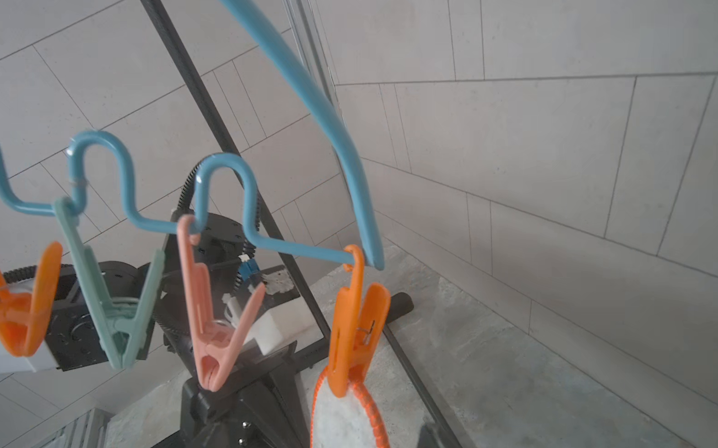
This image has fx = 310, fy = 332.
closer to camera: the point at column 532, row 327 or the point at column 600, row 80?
point at column 600, row 80

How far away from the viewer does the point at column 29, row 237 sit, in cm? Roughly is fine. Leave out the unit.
46

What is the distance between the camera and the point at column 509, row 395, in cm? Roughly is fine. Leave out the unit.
41

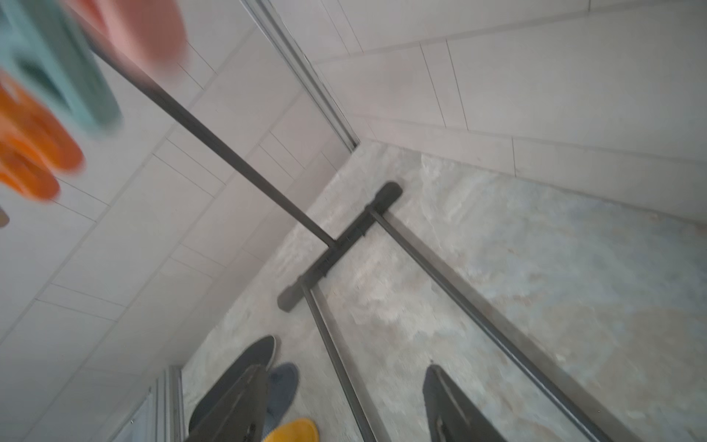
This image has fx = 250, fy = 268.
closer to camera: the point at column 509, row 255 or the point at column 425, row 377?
point at column 425, row 377

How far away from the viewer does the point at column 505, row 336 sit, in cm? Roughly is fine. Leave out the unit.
27

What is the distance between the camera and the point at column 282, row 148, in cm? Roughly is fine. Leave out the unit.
60

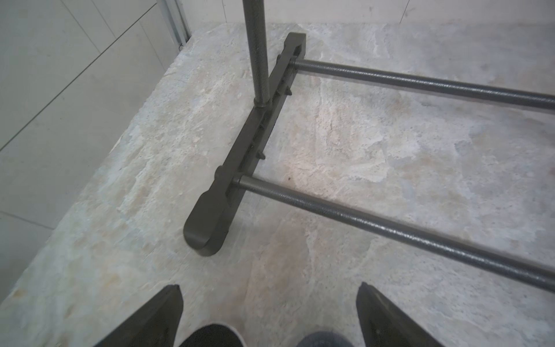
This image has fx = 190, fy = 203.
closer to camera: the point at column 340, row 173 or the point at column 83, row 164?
point at column 340, row 173

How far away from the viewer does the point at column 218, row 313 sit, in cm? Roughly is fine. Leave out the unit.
14

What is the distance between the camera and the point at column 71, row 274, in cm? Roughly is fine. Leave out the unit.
17

